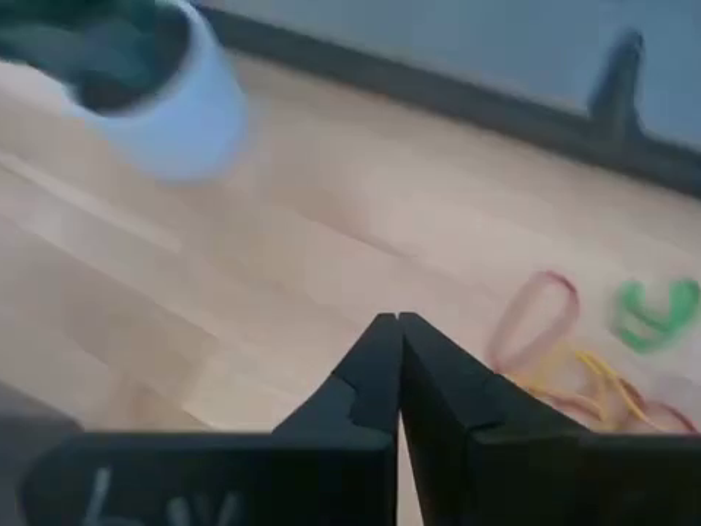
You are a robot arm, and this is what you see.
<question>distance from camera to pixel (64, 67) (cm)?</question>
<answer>About 24 centimeters.</answer>
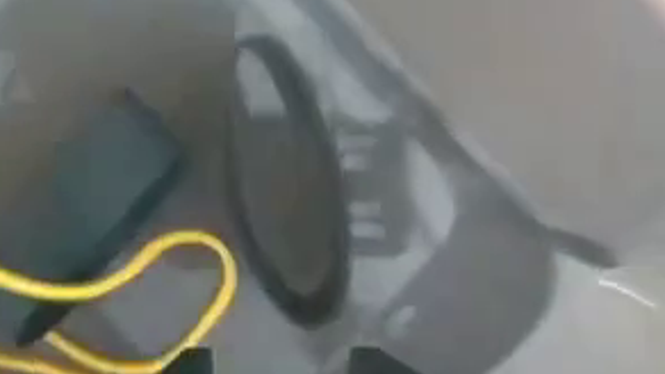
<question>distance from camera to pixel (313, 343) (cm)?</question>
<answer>About 17 centimeters.</answer>
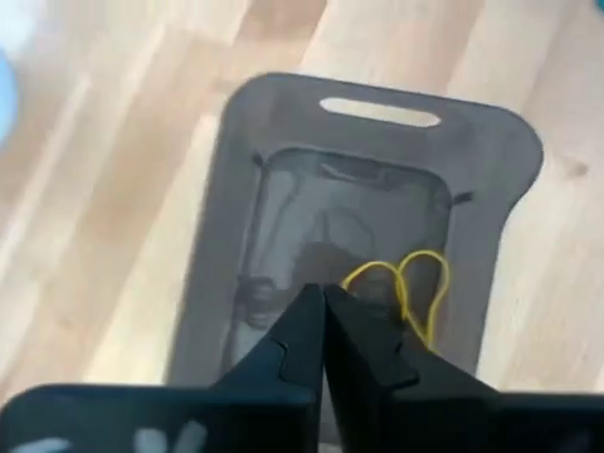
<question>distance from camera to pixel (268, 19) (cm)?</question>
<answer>About 27 centimeters.</answer>
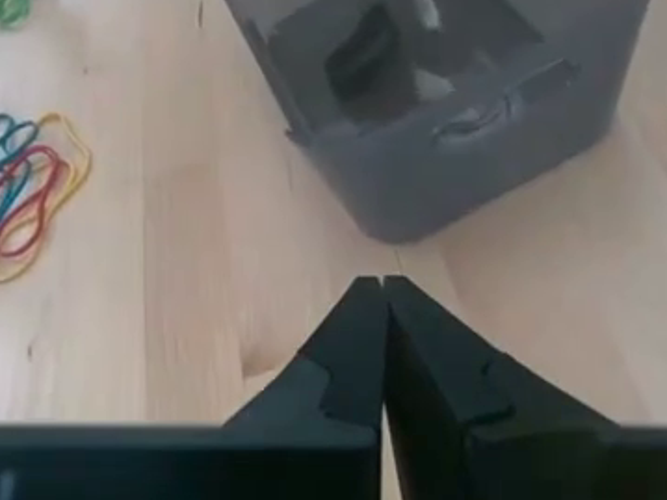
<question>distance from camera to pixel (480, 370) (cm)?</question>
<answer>About 7 centimeters.</answer>
